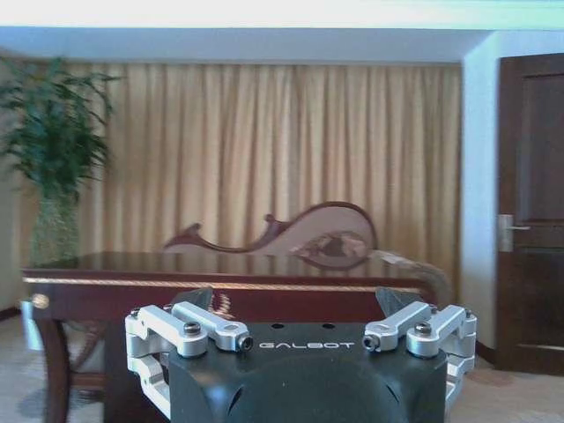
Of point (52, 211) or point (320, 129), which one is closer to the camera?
point (52, 211)

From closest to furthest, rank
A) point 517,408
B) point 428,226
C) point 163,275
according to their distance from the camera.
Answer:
point 163,275 < point 517,408 < point 428,226

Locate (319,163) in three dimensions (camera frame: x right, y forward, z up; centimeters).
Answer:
(37.9, 317.8, 46.5)

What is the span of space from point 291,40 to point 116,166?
1.92m

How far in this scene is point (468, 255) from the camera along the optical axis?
2.64 m

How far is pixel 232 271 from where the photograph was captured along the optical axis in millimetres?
1043

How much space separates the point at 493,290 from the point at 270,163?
6.564 ft

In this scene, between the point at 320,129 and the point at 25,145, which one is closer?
the point at 25,145

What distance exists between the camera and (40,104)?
246.1cm

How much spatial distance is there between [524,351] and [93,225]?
11.533 feet

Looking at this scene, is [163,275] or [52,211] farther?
[52,211]

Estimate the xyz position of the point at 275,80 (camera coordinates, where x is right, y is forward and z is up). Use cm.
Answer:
(-2.6, 317.8, 123.3)

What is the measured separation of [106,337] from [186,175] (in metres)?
1.98

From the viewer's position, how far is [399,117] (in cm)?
318.9

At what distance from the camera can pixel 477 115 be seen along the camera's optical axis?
2.54 metres

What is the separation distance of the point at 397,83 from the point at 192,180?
6.898ft

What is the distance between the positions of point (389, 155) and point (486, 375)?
1891 mm

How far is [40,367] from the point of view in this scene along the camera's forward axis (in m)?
2.12

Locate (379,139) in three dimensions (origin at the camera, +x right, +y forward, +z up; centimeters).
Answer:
(93.4, 318.3, 68.8)

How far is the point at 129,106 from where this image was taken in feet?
10.48

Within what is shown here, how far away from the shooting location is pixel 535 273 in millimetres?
2161

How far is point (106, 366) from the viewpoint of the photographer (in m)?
1.45

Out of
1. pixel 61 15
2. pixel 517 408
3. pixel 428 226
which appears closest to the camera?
pixel 517 408
